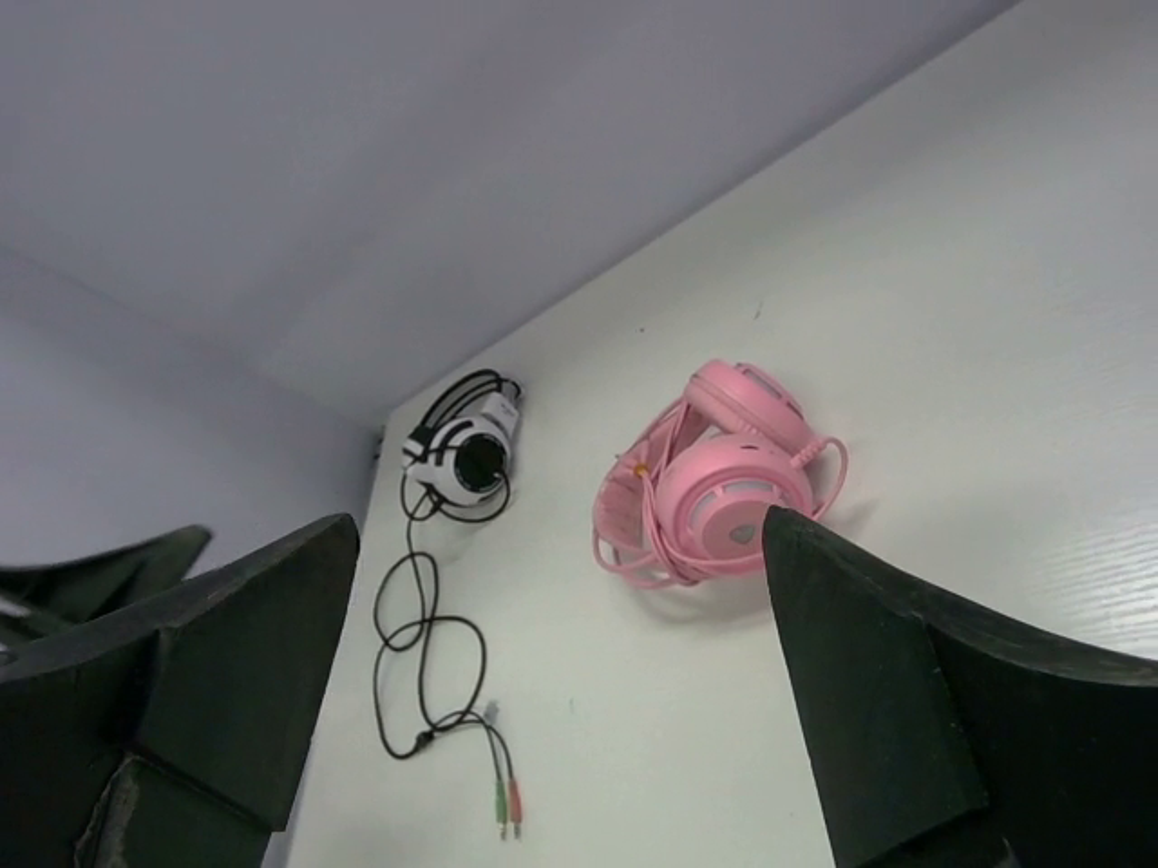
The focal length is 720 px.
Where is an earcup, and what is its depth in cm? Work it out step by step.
Location: (721, 483)
Opposite edges: (684, 548), (778, 448)
Span in the image = √((778 − 684)² + (548 − 448)²) = 137 px
Real span ≈ 9.1 cm
Distance from the camera = focal length × real span ÷ span in the image = 720 × 9.1 ÷ 137 = 47.8 cm
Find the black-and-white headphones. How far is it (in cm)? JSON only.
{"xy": [456, 452], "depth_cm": 75.6}
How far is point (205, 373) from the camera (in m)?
1.006
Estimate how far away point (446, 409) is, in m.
0.951
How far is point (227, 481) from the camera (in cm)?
96.9
